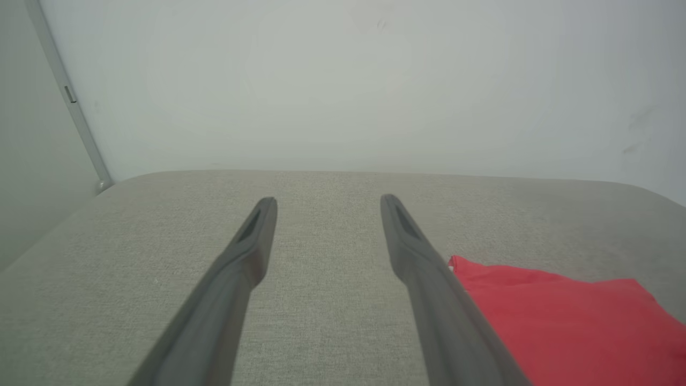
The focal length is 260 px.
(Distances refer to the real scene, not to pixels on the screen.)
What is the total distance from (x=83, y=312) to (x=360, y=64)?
1.858 ft

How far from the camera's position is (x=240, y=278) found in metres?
0.073

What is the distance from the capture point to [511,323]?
0.733ft

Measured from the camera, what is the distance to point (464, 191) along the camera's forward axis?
0.445 meters

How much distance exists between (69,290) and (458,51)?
71.3cm

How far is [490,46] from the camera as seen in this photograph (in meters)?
0.546

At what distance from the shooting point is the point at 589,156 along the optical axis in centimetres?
70.1

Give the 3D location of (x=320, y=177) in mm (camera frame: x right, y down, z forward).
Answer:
(-38, -14, 477)

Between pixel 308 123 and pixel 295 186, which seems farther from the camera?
pixel 308 123

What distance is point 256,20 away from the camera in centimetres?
50.5

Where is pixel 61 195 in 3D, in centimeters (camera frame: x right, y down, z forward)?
(-60.3, 2.3, 53.9)

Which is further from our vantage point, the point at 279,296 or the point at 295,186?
the point at 295,186

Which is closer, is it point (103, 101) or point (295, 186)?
point (295, 186)

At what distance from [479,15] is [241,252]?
64.5cm

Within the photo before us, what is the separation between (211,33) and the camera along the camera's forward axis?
513 mm

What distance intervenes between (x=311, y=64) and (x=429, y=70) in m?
0.254

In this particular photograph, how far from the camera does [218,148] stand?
2.097ft
